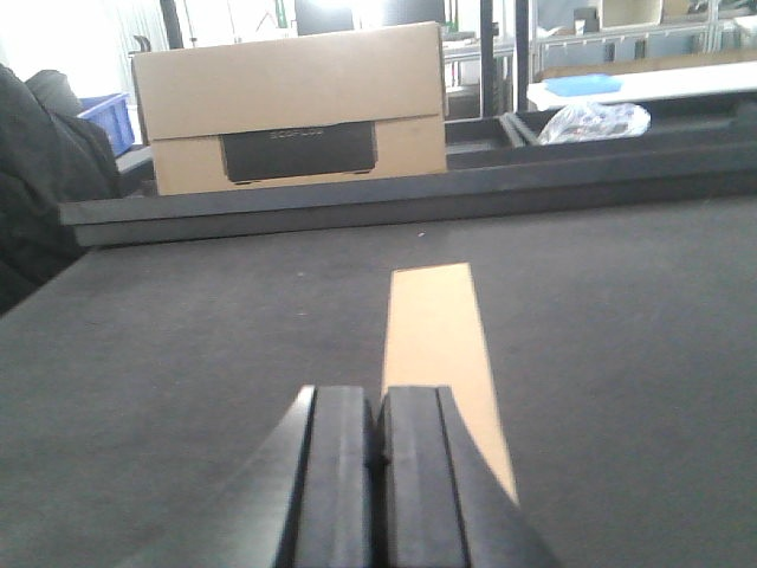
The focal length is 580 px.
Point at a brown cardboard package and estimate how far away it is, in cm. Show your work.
Position in the image: (376, 77)
Opposite edges: (147, 128), (441, 96)
Size in the image = √((441 - 147)² + (128 - 96)²) = 296 px
Real size ≈ 47.0 cm
Distance from the camera = focal length × real size / size in the image = 580 × 47.0 / 296 = 92.1 cm
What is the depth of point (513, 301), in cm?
68.1
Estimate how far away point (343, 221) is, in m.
0.965
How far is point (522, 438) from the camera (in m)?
0.471
